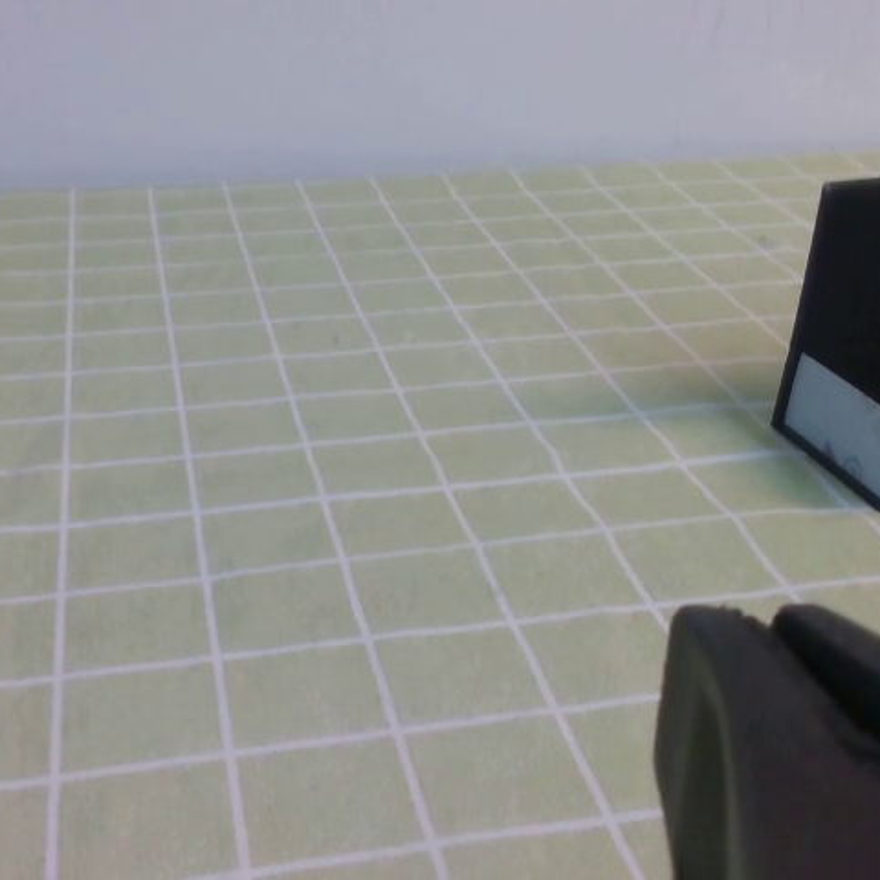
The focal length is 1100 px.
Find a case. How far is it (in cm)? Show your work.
Position in the image: (868, 347)
Edge pixels: (847, 182), (847, 483)
Span in pixels = 483 - 182 = 301 px
Real span ≈ 11.6 cm
Depth = focal length * real span / span in pixels = 1100 * 11.6 / 301 = 42.4 cm
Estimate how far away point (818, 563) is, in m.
0.398
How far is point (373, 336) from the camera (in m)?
0.551
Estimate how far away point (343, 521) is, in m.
0.417
